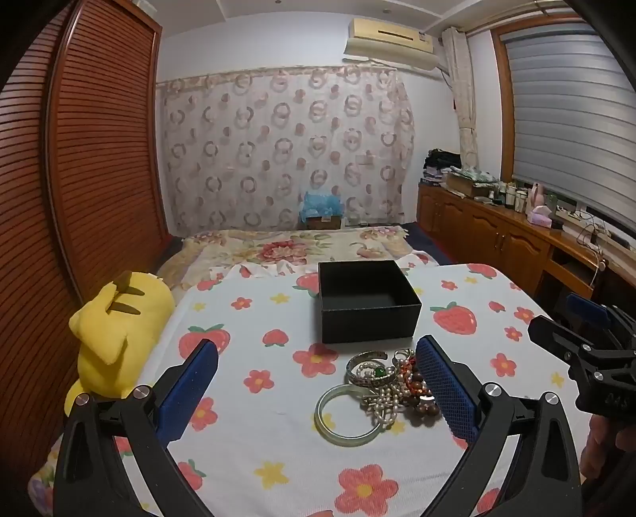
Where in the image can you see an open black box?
(367, 302)

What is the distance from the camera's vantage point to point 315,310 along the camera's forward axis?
380 millimetres

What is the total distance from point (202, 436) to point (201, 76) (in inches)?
96.42

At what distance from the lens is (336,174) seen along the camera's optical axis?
2.093 m

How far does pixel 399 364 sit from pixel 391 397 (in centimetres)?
3.9

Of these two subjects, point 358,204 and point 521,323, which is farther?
point 358,204

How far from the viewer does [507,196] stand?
1403mm

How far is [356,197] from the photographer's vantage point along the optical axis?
2.185 m

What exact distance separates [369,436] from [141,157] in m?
1.337

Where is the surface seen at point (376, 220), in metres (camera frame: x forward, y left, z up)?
(2.270, -0.561, 0.483)

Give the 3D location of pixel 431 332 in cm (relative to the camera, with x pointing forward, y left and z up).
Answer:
(32.1, -16.5, -9.0)

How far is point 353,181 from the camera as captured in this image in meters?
2.125

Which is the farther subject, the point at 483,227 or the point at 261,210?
the point at 261,210

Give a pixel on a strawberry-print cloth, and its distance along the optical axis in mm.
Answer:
[254, 433], 198 mm

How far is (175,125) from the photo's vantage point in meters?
1.630

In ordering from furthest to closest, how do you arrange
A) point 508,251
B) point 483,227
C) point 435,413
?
1. point 483,227
2. point 508,251
3. point 435,413

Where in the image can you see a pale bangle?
(350, 416)

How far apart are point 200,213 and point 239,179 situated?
48.5cm

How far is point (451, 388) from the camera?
0.232 ft

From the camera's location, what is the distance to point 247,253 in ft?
4.241
